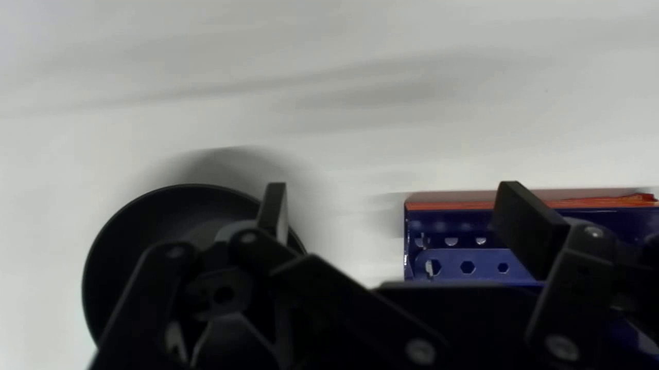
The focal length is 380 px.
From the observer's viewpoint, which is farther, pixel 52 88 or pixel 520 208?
pixel 52 88

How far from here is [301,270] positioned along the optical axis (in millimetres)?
88

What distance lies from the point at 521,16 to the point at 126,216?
1.182 feet

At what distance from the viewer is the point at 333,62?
33.7 centimetres

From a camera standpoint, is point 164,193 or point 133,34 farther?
point 133,34

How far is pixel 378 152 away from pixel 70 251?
1.068 ft

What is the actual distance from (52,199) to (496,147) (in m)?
0.429

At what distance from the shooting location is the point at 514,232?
0.141 m

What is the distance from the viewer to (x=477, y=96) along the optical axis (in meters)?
0.325

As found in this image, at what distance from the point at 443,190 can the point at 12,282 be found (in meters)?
0.446

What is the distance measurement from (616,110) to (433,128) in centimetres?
14.7

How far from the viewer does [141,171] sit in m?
0.368

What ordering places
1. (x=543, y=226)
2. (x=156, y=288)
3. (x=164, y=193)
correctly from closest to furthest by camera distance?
(x=156, y=288) < (x=543, y=226) < (x=164, y=193)

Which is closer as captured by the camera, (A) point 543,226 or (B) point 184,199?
(A) point 543,226

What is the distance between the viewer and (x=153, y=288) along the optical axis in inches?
3.44

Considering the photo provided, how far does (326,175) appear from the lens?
1.137 feet

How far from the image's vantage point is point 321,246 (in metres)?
0.352

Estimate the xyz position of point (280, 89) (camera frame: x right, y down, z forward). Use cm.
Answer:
(-4.6, -8.9, 34.5)

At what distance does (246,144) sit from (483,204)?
0.716 feet

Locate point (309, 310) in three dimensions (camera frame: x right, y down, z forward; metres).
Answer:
(-0.005, 0.027, 0.082)

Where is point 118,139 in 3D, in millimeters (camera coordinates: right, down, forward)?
(-207, -46, 367)

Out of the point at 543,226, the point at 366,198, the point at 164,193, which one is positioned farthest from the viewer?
the point at 366,198

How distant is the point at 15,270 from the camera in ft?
1.288
